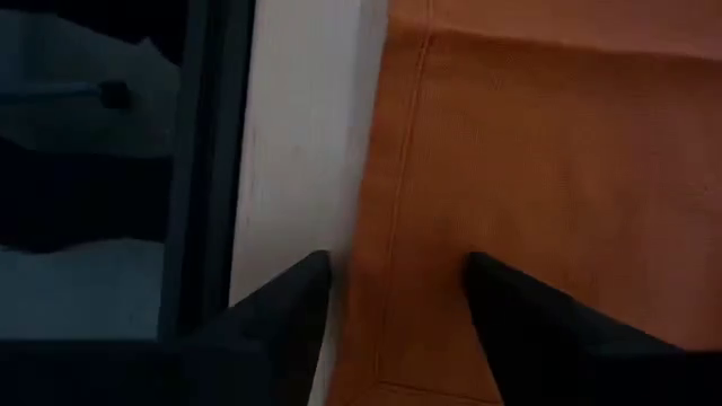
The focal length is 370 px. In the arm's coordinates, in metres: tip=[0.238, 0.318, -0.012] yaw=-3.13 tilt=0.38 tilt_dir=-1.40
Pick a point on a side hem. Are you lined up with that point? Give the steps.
Side hem: at (387, 231)
Spot straight below the gripper: (398, 267)
Offset right in the picture ≈ -0.004 m
Offset up in the picture ≈ 0.011 m
Picture right, in the arm's axes = (cos(yaw), sin(yaw)) = (cos(-3.13), sin(-3.13)) = (-1.000, -0.012)
Picture up, in the arm's axes = (-sin(yaw), cos(yaw)) = (0.012, -1.000)
Move = offset right · picture right + offset up · picture up = -0.004 · (-1.000, -0.012) + 0.011 · (0.012, -1.000) = (0.004, -0.011) m
Target = tip + move = (0.238, 0.318) + (0.004, -0.011) = (0.242, 0.307) m
Length of the move = √(0.004² + (-0.011)²) = 0.012 m
Lined up (within 0.02 m)? 0.012 < 0.02, so yes
